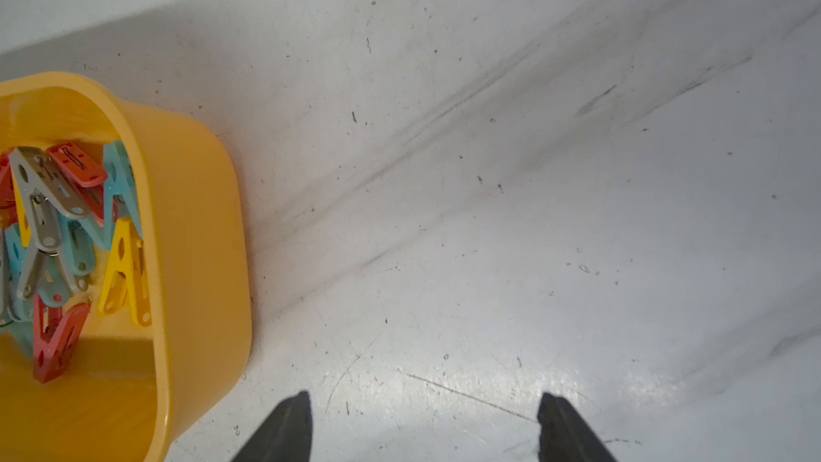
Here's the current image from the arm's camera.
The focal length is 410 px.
Operator: Given the gripper's current pointing direction, how far ahead of the fingertips is the yellow box near (71, 439)? Round it.
Robot: For the fingertips to be even with the yellow box near (71, 439), the arm must advance 7 centimeters.
Operator: What's the left-right and up-down distance between where the gripper is pointing and the yellow box near (71, 439)? Round it.
Robot: To line the gripper up with the yellow box near (71, 439), it should move 18 centimeters left and 11 centimeters down.
